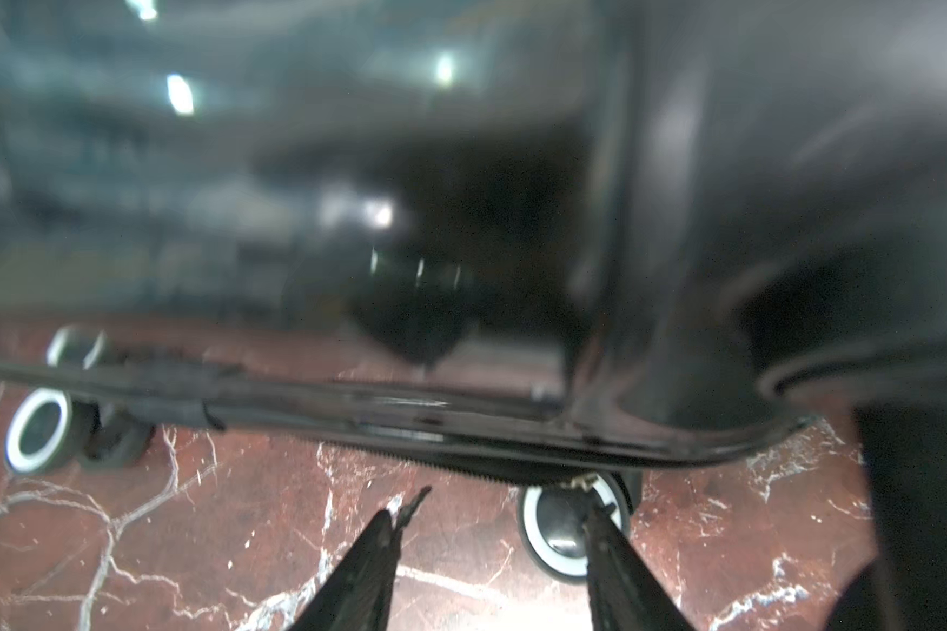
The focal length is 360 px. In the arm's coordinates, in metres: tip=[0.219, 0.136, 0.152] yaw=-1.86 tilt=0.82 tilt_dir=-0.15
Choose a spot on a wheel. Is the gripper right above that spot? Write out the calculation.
Wheel: pixel (555, 510)
Where the gripper would land: (519, 491)
Error right in the picture ≈ 0.021 m
Error up in the picture ≈ -0.010 m
Picture right, in the arm's axes = (cos(yaw), sin(yaw)) = (cos(-1.86), sin(-1.86)) = (-0.285, -0.958)
Picture up, in the arm's axes = (-sin(yaw), cos(yaw)) = (0.958, -0.285)
Move = error right × picture right + error up × picture up = 0.021 × (-0.285, -0.958) + (-0.010) × (0.958, -0.285) = (-0.016, -0.017) m
Goal = tip + move = (0.219, 0.136) + (-0.016, -0.017) = (0.203, 0.119) m
Distance to move = √((-0.016)² + (-0.017)²) = 0.023 m
Lined up (within 0.02 m)? 0.023 ≥ 0.02, so no
